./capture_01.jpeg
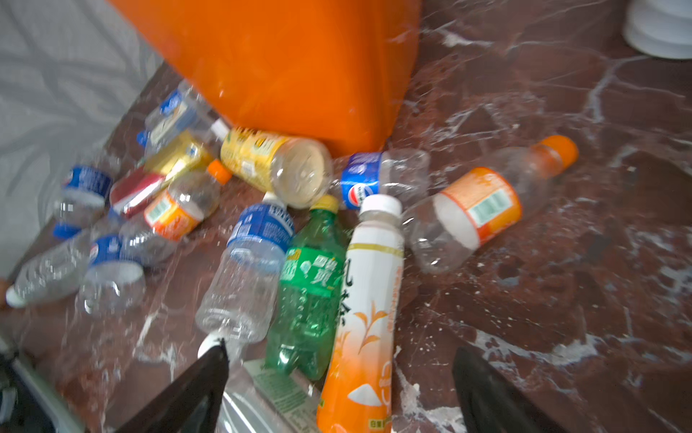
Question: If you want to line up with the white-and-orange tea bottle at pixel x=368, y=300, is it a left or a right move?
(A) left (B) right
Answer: B

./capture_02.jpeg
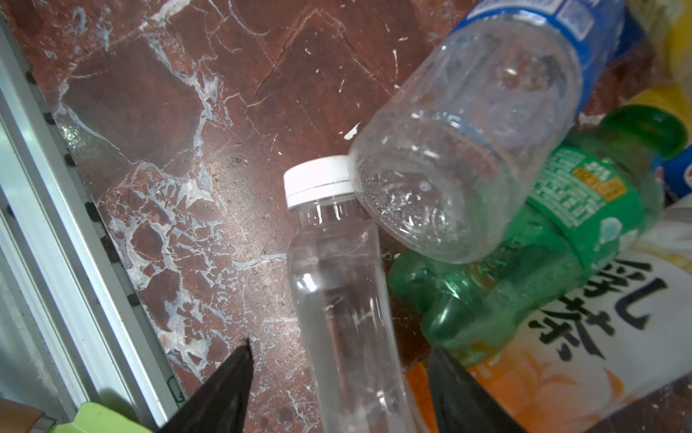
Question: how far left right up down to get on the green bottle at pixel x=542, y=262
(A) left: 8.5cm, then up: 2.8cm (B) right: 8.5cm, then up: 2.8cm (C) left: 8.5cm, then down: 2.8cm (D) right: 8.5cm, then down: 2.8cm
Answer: B

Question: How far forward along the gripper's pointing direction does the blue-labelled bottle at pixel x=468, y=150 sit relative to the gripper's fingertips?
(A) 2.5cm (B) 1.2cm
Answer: B

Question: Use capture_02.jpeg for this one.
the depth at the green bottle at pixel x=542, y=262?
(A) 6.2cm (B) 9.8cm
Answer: B

